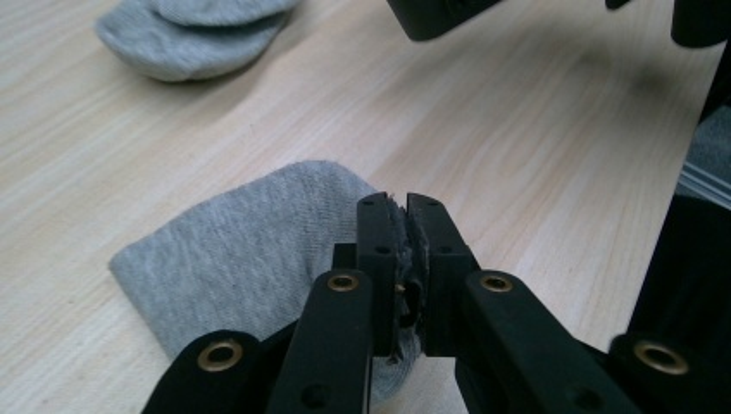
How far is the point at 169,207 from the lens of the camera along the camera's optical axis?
14.0 centimetres

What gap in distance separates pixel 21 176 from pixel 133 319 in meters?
0.077

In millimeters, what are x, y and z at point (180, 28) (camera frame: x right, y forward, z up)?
(-89, 179, 86)

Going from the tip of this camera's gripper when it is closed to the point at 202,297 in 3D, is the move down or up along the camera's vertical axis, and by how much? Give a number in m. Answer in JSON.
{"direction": "down", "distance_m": 0.020}

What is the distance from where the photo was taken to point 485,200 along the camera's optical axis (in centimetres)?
15.4

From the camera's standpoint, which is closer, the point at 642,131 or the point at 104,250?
the point at 104,250

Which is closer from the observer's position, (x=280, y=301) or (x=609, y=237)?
(x=280, y=301)

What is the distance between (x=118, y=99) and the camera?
165mm

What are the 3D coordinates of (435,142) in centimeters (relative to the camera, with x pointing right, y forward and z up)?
(3.1, 16.8, 2.9)

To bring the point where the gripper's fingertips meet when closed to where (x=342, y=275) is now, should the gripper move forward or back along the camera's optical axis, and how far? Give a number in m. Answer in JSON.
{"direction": "back", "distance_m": 0.041}

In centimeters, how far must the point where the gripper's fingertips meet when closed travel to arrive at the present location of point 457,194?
5.2

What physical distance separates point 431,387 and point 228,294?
69mm

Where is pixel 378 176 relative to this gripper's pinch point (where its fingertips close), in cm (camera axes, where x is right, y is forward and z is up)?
(-0.4, 4.2, 2.0)

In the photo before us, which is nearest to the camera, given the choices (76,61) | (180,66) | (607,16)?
(180,66)

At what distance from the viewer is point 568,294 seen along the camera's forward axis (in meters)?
0.137

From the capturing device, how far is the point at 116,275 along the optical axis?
0.120 m

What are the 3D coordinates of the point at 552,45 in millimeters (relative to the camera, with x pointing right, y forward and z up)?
(106, 212, 92)

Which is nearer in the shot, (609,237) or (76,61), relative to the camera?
(609,237)

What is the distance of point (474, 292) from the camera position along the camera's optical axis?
0.222ft

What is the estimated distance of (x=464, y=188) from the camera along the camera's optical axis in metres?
0.157

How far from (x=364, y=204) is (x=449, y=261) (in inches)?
1.21

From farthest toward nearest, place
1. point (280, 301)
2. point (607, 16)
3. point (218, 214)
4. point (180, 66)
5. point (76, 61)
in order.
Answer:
point (607, 16) → point (76, 61) → point (180, 66) → point (218, 214) → point (280, 301)

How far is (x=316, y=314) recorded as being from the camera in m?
0.062

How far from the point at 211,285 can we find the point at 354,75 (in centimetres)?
12.1

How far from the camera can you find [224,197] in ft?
0.429

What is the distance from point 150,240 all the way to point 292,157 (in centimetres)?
6.1

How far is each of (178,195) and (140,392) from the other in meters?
0.068
